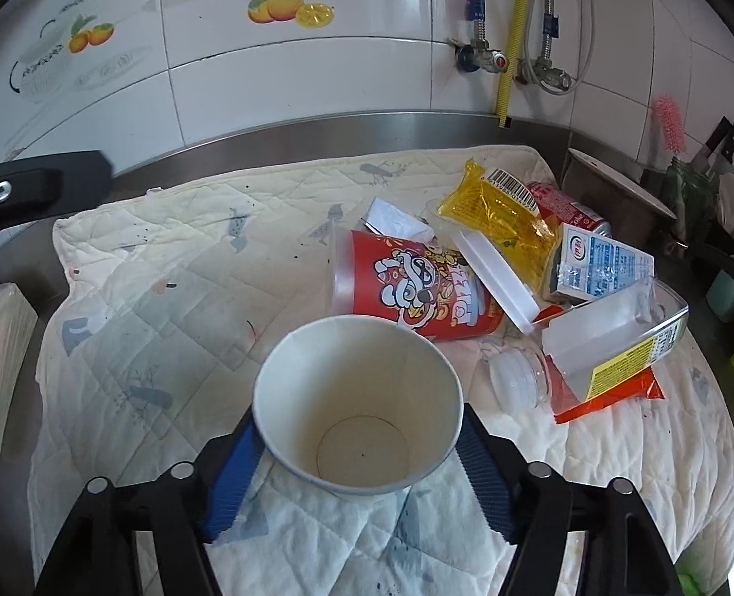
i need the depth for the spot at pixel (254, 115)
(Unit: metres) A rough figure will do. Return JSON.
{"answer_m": 0.32}

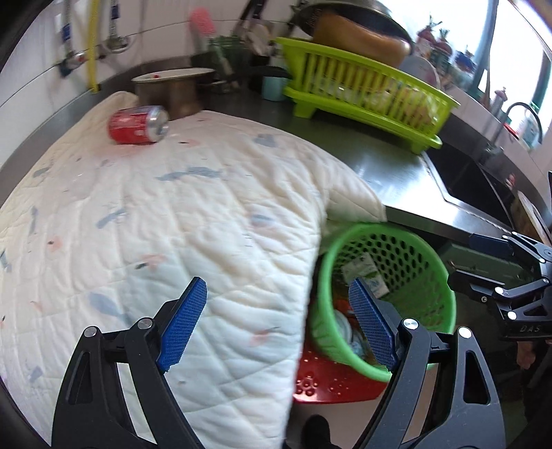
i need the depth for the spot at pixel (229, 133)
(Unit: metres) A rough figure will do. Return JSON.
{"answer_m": 0.34}

